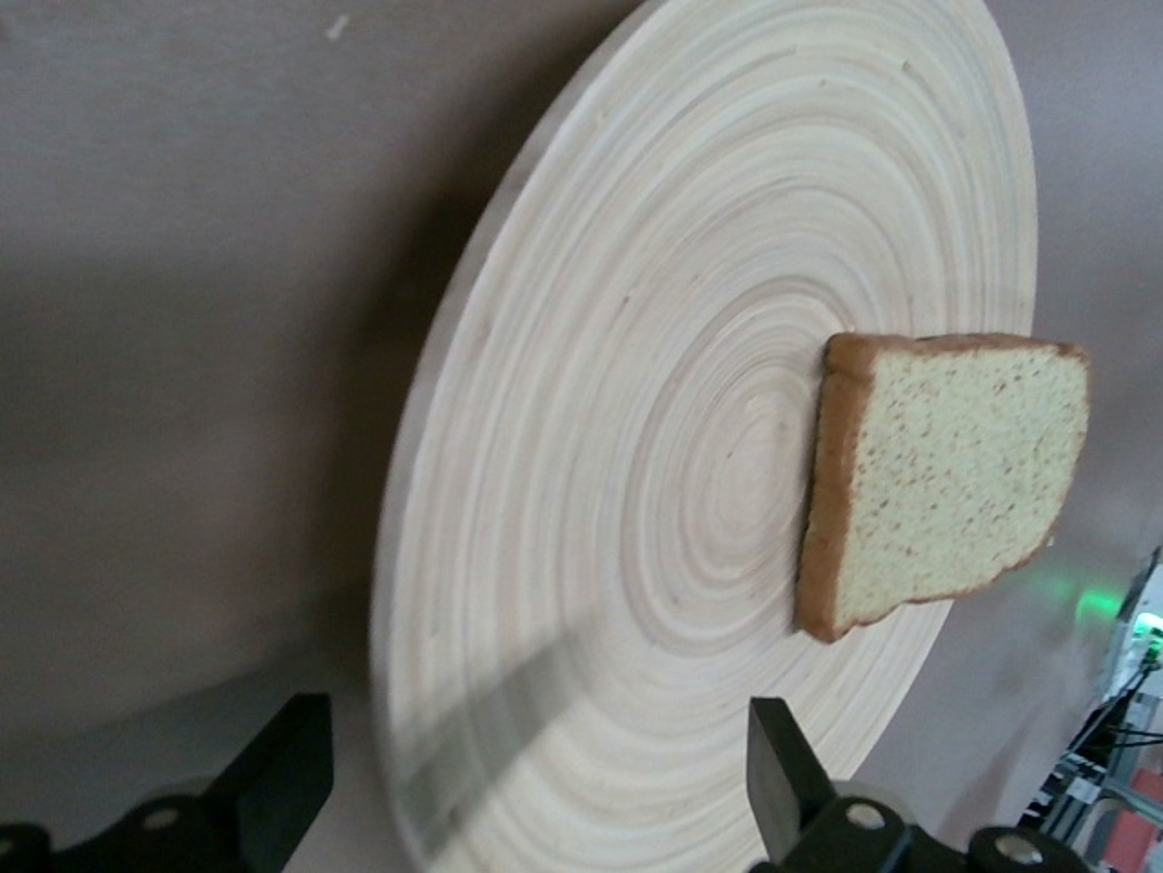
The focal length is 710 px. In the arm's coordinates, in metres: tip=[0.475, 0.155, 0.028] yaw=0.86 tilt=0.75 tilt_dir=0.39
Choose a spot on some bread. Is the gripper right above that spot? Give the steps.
Bread: pixel (951, 437)
Going straight down, the gripper lands at: (527, 696)
Gap right in the image ≈ 0.187 m
Gap up in the image ≈ 0.019 m
Image right, in the arm's axes = (cos(yaw), sin(yaw)) = (cos(0.86), sin(0.86)) = (0.652, 0.758)
Image up, in the arm's axes = (-sin(yaw), cos(yaw)) = (-0.758, 0.652)
Move = gap right * image right + gap up * image up = 0.187 * (0.652, 0.758) + 0.019 * (-0.758, 0.652) = (0.108, 0.154) m
New position = tip + move = (0.475, 0.155) + (0.108, 0.154) = (0.583, 0.309) m
Length of the move = sqrt(0.108^2 + 0.154^2) = 0.188 m
Lined up (within 0.02 m)? 0.188 >= 0.02, so no
